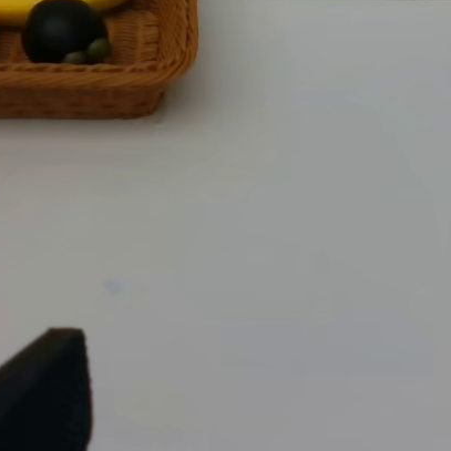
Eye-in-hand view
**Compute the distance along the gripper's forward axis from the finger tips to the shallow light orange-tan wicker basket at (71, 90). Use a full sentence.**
The remaining forward travel before the fingers are even with the shallow light orange-tan wicker basket at (71, 90) is 37.1 centimetres.

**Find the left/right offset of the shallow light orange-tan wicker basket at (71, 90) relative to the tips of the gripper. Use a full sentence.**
Measured sideways from the fingers, the position of the shallow light orange-tan wicker basket at (71, 90) is 16.0 centimetres to the left.

